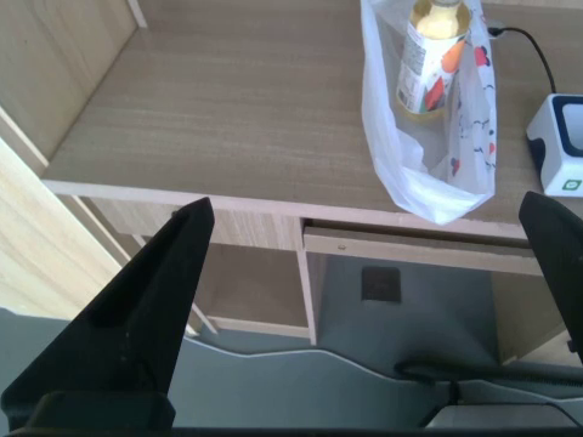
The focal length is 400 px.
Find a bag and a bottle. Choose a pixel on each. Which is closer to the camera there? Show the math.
Bag: at (434, 157), depth: about 50.5 cm
Bottle: at (440, 17), depth: about 43.4 cm
Comparison: 43.4 < 50.5
Answer: bottle
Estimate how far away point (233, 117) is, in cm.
54.7
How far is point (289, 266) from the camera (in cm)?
109.0
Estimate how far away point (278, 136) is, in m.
0.529
